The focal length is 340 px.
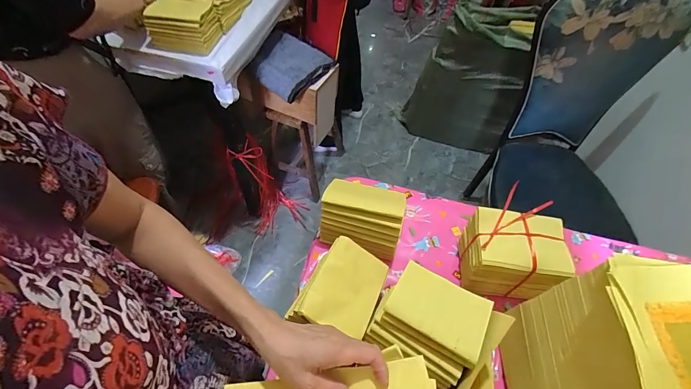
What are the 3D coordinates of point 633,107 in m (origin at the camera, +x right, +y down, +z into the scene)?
(1.208, -0.366, 1.432)

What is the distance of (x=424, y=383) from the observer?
0.384m

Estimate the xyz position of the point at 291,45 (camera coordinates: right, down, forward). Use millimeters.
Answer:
(-209, -579, 1323)

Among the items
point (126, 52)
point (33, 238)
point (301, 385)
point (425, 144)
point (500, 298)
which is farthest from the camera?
point (425, 144)

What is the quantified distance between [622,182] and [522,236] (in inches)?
54.68

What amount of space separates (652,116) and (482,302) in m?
1.651

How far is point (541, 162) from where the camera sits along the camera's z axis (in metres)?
1.336

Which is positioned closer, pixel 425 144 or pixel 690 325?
pixel 690 325

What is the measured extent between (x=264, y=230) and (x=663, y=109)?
1881 mm

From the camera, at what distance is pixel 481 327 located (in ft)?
1.760

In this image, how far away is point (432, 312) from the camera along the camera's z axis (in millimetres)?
553

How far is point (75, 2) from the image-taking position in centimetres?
72.6

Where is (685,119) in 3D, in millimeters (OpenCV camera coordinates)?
(1474, -324, 1477)

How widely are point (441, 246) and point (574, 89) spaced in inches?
33.29

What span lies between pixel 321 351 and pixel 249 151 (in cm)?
100.6

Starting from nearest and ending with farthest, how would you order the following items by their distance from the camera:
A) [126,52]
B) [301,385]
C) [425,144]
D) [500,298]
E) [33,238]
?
[33,238], [301,385], [500,298], [126,52], [425,144]

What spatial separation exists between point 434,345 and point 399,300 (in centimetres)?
8.4

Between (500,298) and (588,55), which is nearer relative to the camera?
(500,298)

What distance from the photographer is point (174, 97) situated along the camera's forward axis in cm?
168.7

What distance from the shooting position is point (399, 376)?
391 mm

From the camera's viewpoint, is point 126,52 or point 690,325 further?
point 126,52

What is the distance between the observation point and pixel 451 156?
1.837 m

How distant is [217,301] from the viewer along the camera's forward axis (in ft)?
1.220
